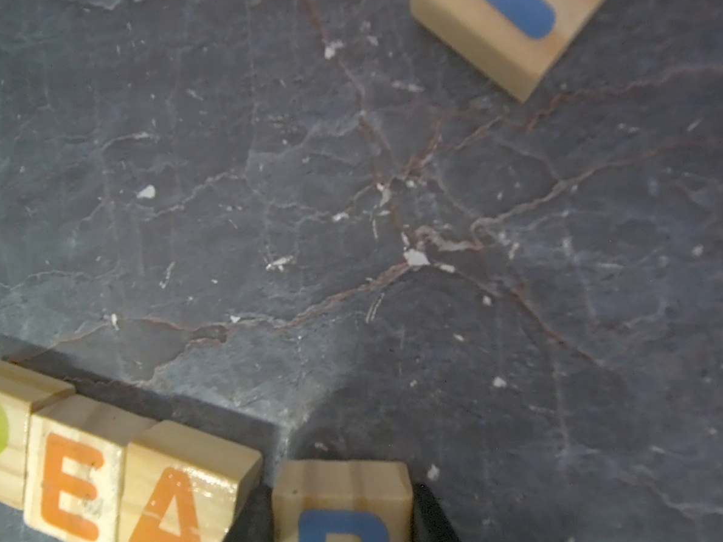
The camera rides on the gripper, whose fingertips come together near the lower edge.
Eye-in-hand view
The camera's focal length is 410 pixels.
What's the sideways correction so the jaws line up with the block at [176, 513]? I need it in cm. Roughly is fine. left by 4 cm
